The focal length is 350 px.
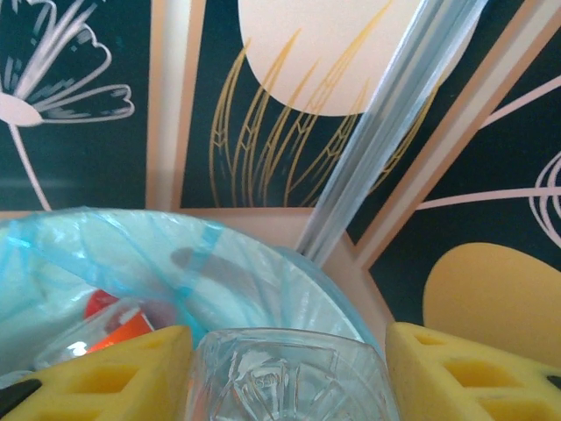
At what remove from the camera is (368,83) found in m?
0.401

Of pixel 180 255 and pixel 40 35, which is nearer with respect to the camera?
pixel 180 255

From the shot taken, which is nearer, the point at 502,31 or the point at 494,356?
the point at 494,356

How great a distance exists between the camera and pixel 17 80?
0.294 m

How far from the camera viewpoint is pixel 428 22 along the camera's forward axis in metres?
0.348

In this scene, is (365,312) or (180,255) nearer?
(180,255)

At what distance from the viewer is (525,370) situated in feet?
0.210

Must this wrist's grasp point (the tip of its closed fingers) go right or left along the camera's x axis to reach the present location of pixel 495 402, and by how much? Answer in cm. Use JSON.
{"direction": "right", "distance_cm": 3.3}

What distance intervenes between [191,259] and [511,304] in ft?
0.937

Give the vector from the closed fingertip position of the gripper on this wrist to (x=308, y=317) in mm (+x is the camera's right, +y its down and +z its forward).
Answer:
(15, 28, 116)

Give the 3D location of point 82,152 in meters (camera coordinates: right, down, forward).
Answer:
(-0.208, -0.065, 0.362)

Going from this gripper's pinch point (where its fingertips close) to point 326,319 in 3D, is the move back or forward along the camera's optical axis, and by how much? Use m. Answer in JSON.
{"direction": "forward", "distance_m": 0.109}

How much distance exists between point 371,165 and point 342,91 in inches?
4.22

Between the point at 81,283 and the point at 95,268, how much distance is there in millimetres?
16

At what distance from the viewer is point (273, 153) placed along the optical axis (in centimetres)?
43.8

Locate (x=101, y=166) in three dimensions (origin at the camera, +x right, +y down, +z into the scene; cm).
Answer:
(-19.8, -5.3, 38.1)

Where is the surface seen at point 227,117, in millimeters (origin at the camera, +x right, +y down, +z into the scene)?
(-58, -107, 381)

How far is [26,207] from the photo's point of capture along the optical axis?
393mm

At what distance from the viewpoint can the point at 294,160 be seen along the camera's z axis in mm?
460

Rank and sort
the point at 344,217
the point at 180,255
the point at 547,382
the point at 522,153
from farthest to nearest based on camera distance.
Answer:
the point at 344,217, the point at 522,153, the point at 180,255, the point at 547,382

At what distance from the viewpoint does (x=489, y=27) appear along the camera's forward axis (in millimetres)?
321

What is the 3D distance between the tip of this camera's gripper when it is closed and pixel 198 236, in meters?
0.142

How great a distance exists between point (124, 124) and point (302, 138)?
20.5cm

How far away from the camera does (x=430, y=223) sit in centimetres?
39.1

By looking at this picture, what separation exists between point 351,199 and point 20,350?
0.406m

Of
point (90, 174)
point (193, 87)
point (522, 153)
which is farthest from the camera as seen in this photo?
point (90, 174)

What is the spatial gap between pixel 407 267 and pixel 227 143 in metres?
0.266
